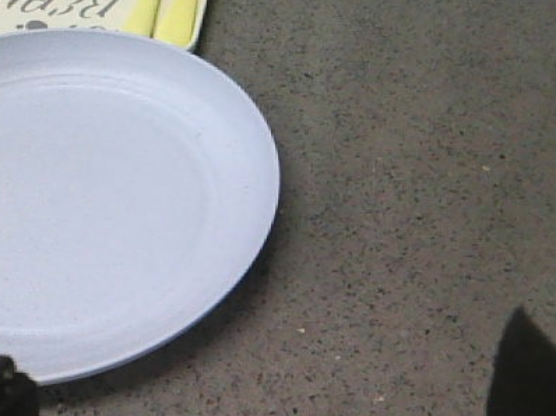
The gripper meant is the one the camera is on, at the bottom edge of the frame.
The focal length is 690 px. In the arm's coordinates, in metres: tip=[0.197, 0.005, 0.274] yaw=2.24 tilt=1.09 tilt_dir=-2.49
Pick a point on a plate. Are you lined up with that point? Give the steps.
Plate: at (48, 198)
Going straight down, the gripper lands: below the image
Offset right in the image: about -0.104 m
Offset up in the image: about 0.193 m
Image right, in the arm's axes = (cos(yaw), sin(yaw)) = (cos(2.24), sin(2.24)) = (-0.620, 0.784)
Image up, in the arm's axes = (-sin(yaw), cos(yaw)) = (-0.784, -0.620)
Move = offset right * image right + offset up * image up = -0.104 * (-0.620, 0.784) + 0.193 * (-0.784, -0.620) = (-0.087, -0.201) m
Goal = tip + move = (0.197, 0.005) + (-0.087, -0.201) = (0.110, -0.196) m
Length of the move = sqrt((-0.087)^2 + (-0.201)^2) = 0.219 m
Lined up (within 0.02 m)? 0.219 >= 0.02, so no
